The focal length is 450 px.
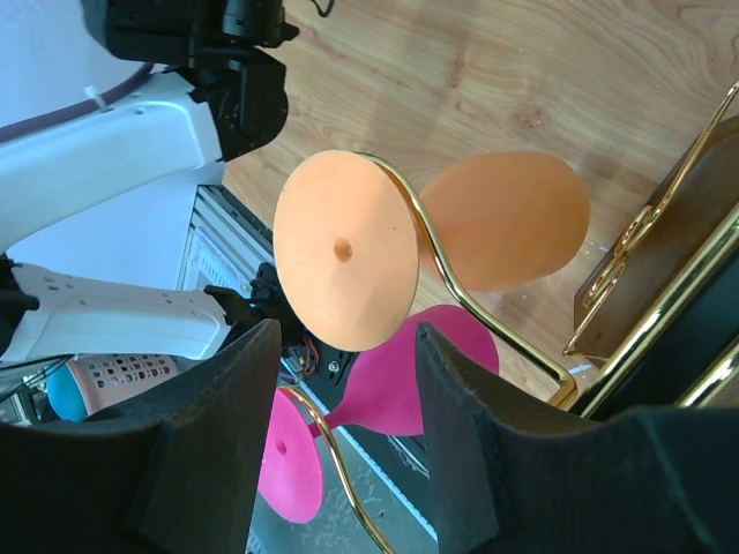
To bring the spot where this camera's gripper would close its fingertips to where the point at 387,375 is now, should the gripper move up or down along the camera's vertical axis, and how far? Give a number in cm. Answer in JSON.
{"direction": "down", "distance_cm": 4.4}

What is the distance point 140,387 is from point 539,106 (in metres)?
0.786

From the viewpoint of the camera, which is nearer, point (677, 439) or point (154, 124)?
point (677, 439)

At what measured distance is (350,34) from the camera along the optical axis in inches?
19.68

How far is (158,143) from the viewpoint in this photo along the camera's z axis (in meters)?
0.311

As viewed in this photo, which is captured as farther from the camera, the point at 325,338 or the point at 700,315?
the point at 325,338

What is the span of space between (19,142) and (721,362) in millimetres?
345

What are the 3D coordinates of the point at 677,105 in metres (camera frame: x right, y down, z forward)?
(0.219, -0.119, 0.313)

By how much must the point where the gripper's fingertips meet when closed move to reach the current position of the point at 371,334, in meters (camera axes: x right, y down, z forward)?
(0.008, 0.002, 0.014)

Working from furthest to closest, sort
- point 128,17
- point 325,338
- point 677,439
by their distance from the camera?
point 128,17 > point 325,338 > point 677,439

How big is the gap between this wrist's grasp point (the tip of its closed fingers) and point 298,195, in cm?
6.1

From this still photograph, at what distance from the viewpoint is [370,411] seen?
0.279 m

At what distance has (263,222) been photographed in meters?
0.650

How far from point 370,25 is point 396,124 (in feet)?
0.371

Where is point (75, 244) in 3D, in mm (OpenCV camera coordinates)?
(-431, -44, 661)

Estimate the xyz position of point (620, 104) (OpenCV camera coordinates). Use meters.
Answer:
(0.192, -0.128, 0.336)

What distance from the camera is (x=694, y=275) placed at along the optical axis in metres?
0.083

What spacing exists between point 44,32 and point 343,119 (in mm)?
348

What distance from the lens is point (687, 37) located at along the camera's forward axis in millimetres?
305

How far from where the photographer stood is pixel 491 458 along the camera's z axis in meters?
0.062

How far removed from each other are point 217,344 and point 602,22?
457 millimetres

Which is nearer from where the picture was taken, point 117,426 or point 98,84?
point 117,426

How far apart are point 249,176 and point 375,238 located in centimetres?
54.8

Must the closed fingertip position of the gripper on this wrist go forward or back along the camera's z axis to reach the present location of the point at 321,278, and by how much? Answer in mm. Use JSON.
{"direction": "forward", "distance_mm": 29}

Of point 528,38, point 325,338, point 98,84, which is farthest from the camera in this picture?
point 98,84

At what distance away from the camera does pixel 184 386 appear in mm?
90

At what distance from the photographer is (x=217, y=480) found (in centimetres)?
8.6
